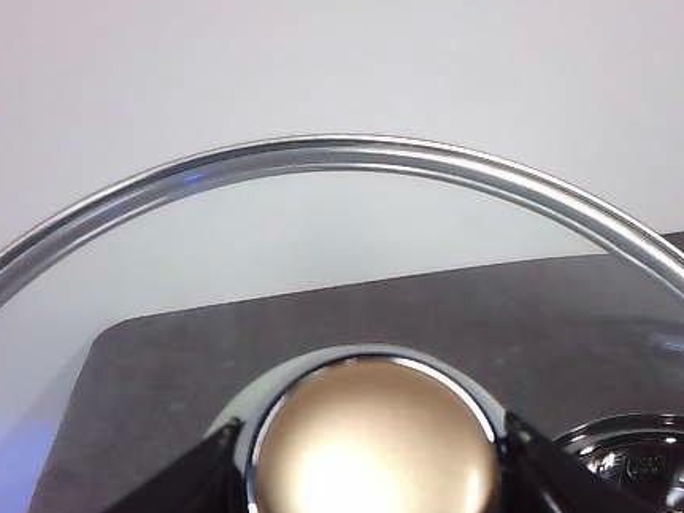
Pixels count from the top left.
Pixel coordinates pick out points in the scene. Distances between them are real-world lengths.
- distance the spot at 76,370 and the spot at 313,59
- 52.1 cm
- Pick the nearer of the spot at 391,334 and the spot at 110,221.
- the spot at 110,221
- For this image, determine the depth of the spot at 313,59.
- 84.4 cm
